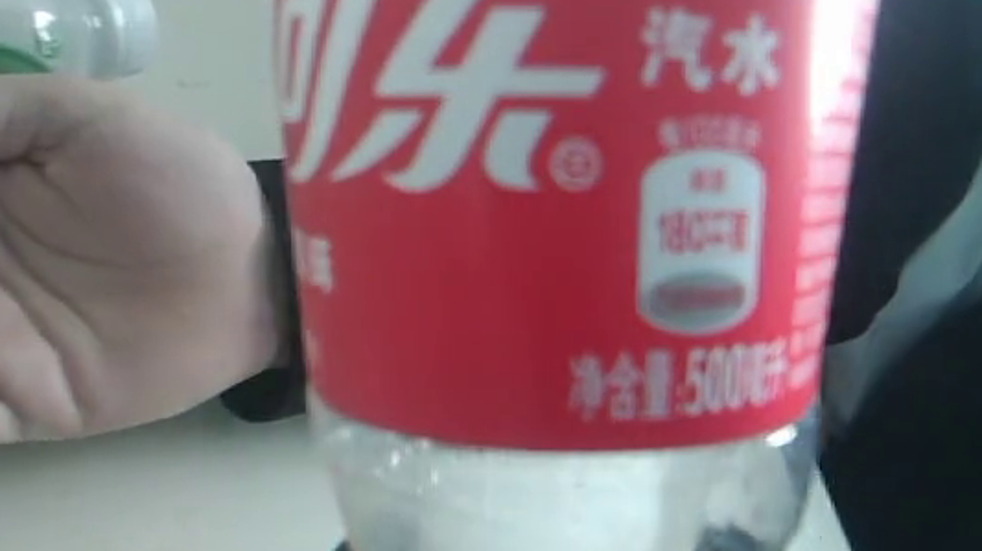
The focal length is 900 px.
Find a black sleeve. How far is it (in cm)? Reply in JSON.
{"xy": [271, 397], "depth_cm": 30.1}
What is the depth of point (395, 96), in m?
0.064
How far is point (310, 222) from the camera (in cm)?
7.3
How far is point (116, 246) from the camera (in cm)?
23.0
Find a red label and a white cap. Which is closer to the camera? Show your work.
Red label: pixel (570, 157), depth ≈ 6.3 cm
White cap: pixel (120, 0), depth ≈ 34.7 cm
Comparison: 6.3 < 34.7
Closer to the camera: red label
